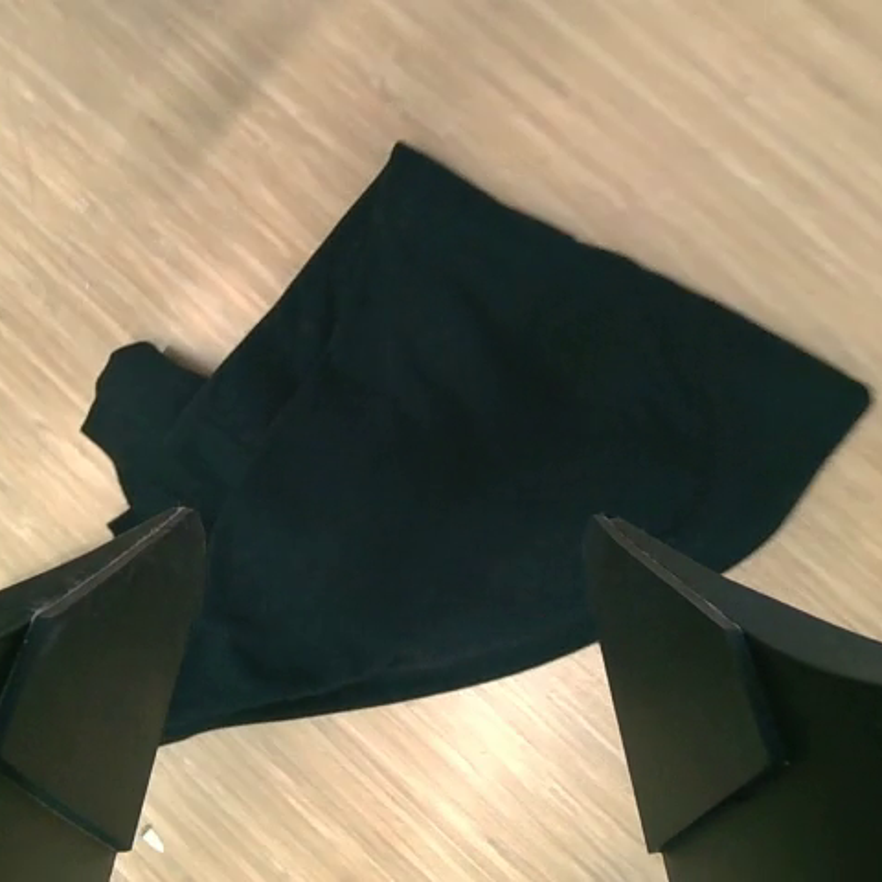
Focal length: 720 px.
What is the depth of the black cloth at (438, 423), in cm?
33.4
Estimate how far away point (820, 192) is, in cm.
31.1
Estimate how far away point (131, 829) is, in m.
0.113
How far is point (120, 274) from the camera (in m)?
0.359
